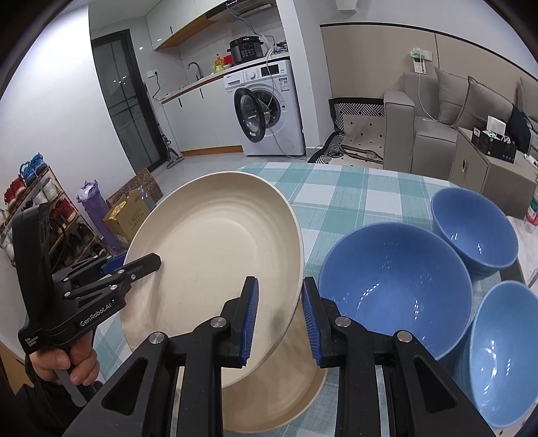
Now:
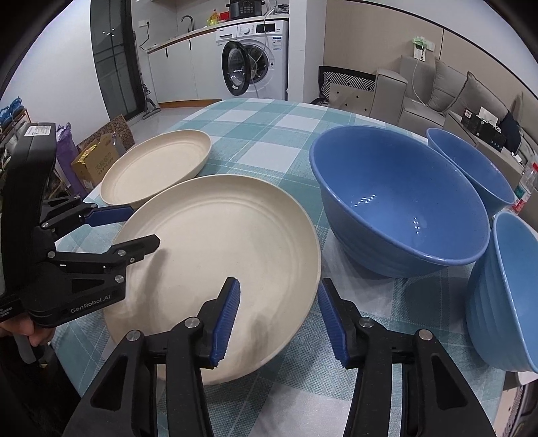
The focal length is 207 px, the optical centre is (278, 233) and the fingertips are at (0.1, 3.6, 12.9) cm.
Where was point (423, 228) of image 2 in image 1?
[421, 311]
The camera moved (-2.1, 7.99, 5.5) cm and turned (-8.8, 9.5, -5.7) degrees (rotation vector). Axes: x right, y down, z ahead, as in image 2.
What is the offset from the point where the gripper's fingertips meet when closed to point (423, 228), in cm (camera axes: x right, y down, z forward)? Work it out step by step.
In image 1: (421, 311)
Lens distortion: too large to triangulate
Depth by eye: about 17.3 cm
Right of the camera: about 14.8 cm
Down from the camera: about -0.5 cm
From the fingertips = (right, down, depth) - fingertips = (14.8, -0.5, 17.3) - (0.1, 3.6, 12.9) = (14.7, -4.1, 4.4) cm
If I closed now, would that point be between the fingertips? no
